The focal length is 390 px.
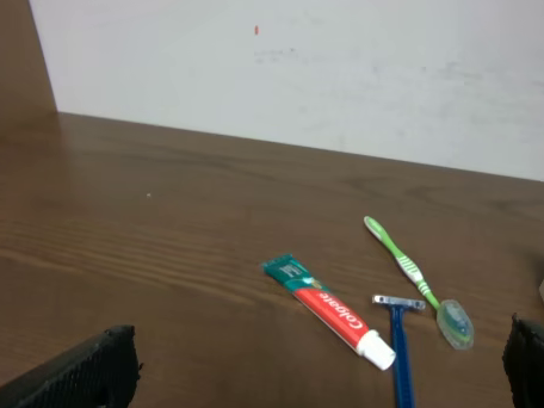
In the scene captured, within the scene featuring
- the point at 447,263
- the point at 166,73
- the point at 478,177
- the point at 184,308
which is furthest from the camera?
the point at 166,73

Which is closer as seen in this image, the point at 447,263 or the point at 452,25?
the point at 447,263

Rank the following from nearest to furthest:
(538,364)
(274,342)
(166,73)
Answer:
(538,364), (274,342), (166,73)

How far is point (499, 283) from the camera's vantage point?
1.168 feet

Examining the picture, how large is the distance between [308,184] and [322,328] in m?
0.248

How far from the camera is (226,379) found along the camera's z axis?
270mm

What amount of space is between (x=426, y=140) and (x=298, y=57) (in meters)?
0.230

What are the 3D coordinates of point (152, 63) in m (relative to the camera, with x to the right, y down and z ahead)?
(-0.186, -0.220, 0.632)

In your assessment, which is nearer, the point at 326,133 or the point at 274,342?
the point at 274,342

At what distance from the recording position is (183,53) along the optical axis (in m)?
0.609

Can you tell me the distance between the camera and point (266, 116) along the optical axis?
0.626 m

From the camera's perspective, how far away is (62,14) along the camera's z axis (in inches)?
24.80

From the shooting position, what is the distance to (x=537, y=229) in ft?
1.442

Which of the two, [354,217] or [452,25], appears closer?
[354,217]

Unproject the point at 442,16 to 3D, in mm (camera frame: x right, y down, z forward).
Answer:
(224, -249, 488)

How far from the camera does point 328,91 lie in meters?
0.579

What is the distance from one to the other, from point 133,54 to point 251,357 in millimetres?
530

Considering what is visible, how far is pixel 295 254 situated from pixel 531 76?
16.32 inches

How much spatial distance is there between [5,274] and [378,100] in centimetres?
49.1

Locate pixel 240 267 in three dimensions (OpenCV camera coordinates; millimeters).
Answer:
(-29, 60, 373)

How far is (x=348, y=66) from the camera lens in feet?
1.812

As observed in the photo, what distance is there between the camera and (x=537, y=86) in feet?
1.633

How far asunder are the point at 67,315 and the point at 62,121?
47.5cm
